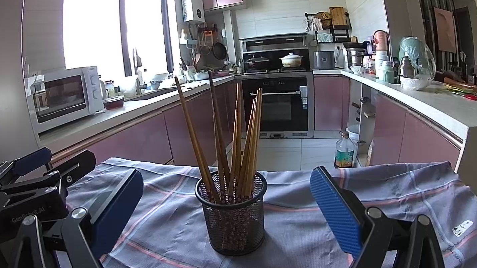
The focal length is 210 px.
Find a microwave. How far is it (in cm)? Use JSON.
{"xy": [67, 95], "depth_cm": 76.2}
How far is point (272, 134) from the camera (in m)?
2.506
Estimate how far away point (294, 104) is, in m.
2.307
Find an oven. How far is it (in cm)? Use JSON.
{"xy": [288, 92], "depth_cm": 229.0}
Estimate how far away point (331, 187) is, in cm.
8.5
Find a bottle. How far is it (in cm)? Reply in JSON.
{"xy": [344, 145], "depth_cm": 152.0}
